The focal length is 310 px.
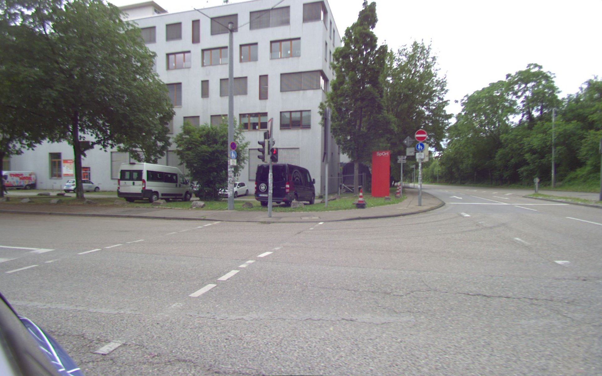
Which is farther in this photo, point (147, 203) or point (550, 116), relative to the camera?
point (550, 116)

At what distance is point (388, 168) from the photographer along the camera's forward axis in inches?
919

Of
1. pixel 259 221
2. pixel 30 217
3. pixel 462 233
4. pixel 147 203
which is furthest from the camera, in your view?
pixel 147 203

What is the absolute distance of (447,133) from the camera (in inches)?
1205

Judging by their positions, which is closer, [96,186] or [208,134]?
[208,134]

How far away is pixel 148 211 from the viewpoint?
54.2 feet

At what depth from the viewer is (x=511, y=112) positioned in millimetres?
46735

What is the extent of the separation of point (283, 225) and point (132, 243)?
515 cm

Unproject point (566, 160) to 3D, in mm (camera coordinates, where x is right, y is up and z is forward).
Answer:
(33744, 3236, 39068)

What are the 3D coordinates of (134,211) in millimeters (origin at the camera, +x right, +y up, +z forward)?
(-8443, -1268, 16323)

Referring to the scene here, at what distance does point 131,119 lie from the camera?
19.0 m

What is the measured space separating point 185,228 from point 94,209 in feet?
31.6

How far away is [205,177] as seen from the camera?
20.4 m

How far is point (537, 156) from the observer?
41.9 metres

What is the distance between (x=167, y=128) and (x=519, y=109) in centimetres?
4748

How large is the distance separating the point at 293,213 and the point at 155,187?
33.4 feet

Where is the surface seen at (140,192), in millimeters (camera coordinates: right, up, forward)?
(-9378, -347, 18895)

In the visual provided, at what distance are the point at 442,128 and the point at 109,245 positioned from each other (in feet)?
91.5

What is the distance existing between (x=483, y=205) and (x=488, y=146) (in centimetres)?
4621

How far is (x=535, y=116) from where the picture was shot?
43.0 meters

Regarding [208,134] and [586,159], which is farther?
[586,159]

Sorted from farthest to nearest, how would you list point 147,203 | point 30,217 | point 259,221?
1. point 147,203
2. point 30,217
3. point 259,221

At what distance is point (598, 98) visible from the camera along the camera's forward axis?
3950 cm
